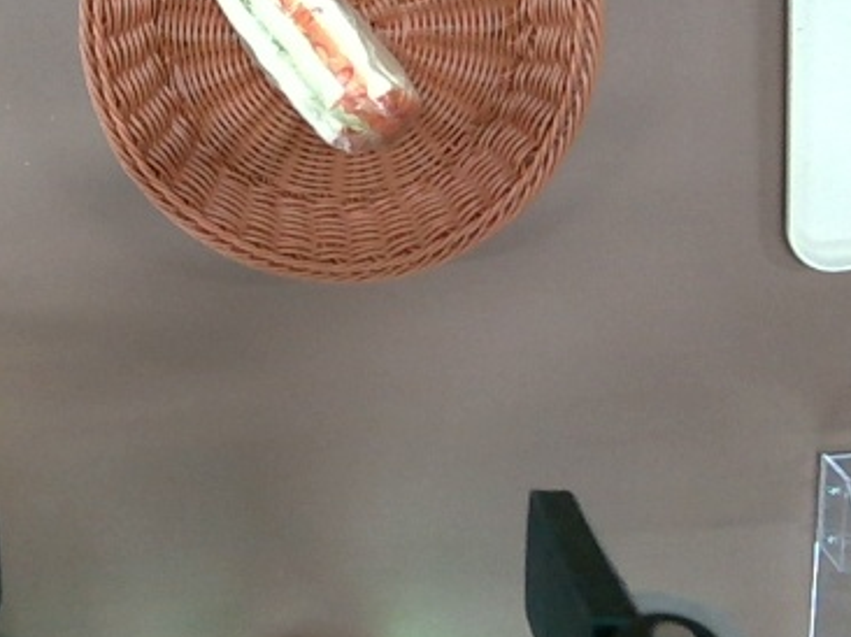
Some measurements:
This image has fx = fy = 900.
> Can you see the round reddish-brown wicker basket? Reply YES or NO.
YES
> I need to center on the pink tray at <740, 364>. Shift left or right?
This image doesn't seem to have a pink tray in it.
